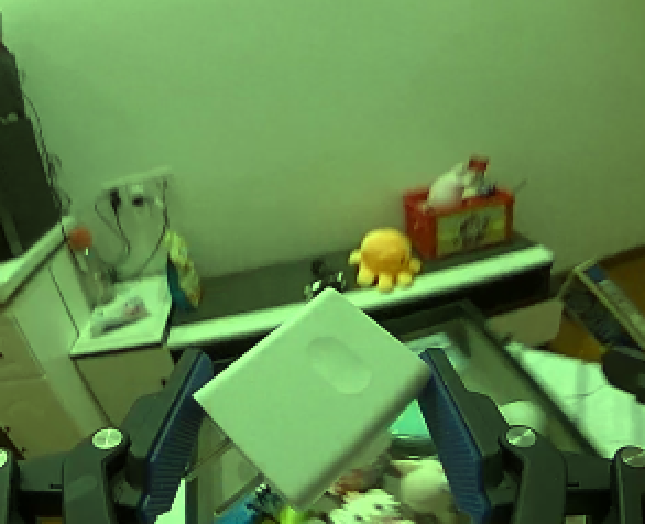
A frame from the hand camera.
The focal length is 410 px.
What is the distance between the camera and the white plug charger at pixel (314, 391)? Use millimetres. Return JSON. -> {"value_mm": 92}
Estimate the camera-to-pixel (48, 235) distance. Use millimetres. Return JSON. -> {"value_mm": 1018}
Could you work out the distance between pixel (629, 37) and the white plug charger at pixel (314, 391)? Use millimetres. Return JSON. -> {"value_mm": 2053}
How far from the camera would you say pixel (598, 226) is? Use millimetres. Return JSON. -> {"value_mm": 1587}
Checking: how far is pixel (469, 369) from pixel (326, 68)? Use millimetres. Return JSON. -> {"value_mm": 1041}
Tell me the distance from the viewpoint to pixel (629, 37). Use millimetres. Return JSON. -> {"value_mm": 1243}
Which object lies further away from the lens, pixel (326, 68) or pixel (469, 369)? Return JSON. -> {"value": "pixel (326, 68)"}
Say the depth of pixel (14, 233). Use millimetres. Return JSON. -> {"value_mm": 875}
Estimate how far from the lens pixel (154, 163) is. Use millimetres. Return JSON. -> {"value_mm": 1178}
